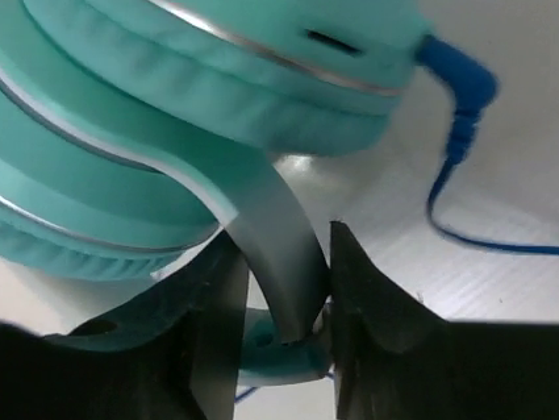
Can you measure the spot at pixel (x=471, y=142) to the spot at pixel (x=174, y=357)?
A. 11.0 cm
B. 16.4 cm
A
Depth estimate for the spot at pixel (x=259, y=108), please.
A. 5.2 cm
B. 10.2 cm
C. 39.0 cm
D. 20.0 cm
B
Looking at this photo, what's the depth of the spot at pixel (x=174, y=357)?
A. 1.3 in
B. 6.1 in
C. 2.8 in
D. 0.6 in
C
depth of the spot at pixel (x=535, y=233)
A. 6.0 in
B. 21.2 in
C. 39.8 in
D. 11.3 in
A
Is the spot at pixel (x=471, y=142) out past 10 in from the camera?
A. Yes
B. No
B
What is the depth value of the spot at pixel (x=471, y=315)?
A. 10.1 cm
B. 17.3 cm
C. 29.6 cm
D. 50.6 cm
B
